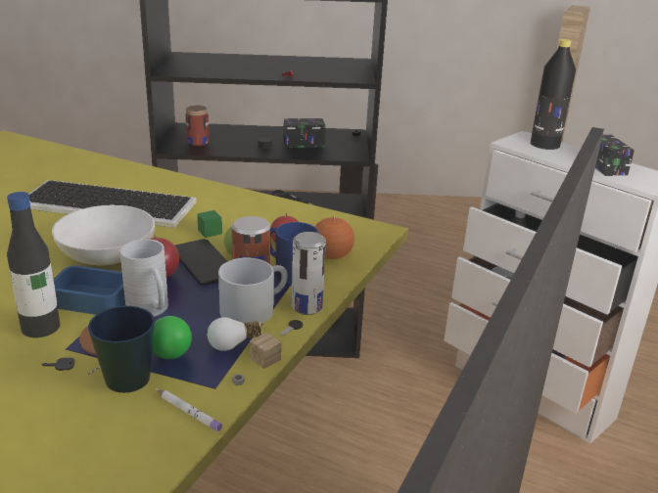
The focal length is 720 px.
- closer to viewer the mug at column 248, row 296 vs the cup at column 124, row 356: cup
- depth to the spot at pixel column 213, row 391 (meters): 1.027
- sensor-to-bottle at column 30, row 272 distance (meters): 1.065
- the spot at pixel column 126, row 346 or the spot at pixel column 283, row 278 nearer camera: spot at pixel column 126, row 346
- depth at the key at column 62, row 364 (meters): 1.059
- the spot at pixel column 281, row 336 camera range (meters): 1.155
